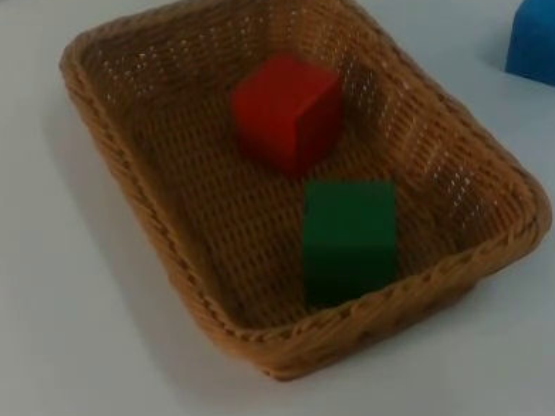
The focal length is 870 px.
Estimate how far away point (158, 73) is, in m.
0.596
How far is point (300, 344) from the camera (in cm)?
40.4
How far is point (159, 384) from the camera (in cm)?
47.0
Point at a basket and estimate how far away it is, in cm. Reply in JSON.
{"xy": [300, 354], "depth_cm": 41.1}
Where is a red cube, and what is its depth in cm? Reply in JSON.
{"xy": [287, 112], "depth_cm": 51.5}
